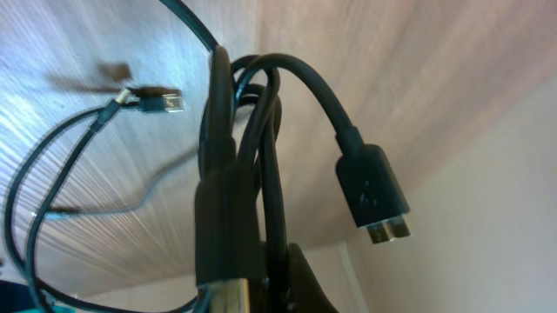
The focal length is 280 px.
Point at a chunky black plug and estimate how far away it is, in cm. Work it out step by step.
Pixel: (378, 204)
Endpoints: (356, 153), (392, 239)
Size in pixels = √((392 − 356)² + (239 − 153)²) = 93 px
Real size ≈ 2.7 cm
Depth = focal length × real size / size in pixels = 280 × 2.7 / 93 = 8.1 cm
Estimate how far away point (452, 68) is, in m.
0.279
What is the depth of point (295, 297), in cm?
6.0
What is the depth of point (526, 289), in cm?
38.8
